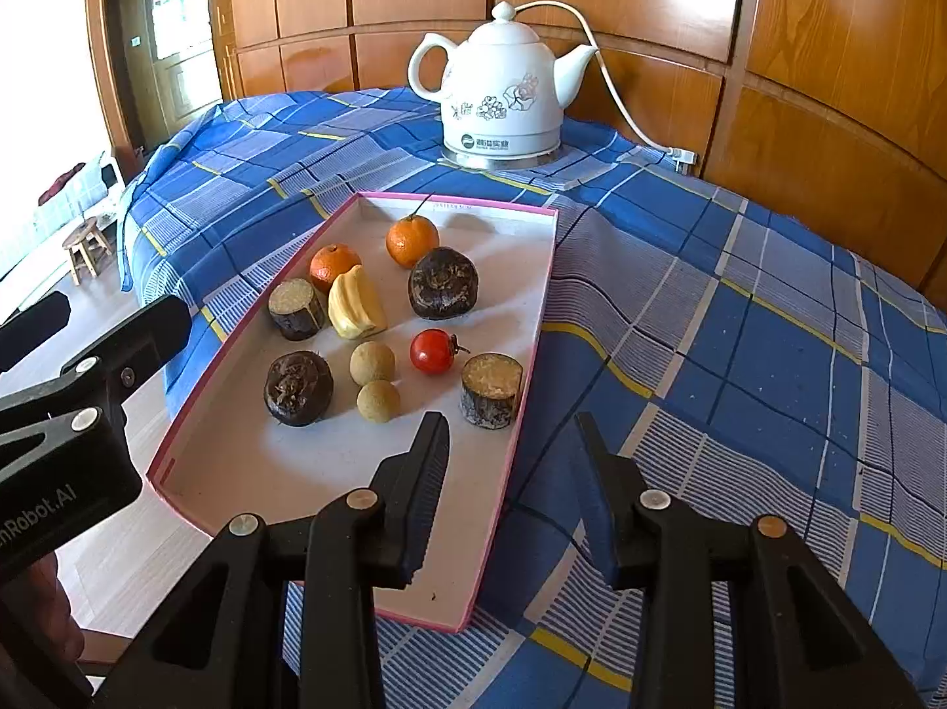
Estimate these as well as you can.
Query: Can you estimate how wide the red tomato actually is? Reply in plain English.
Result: The width across the red tomato works out to 3 cm.
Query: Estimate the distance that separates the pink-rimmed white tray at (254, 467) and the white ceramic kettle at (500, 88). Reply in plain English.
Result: The estimated distance from the white ceramic kettle to the pink-rimmed white tray is 41 cm.
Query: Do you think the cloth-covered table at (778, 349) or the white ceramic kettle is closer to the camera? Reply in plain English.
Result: In the depth comparison of the cloth-covered table and the white ceramic kettle, the closer one is the cloth-covered table.
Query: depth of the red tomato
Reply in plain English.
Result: The photo places the red tomato at a depth of 22 cm.
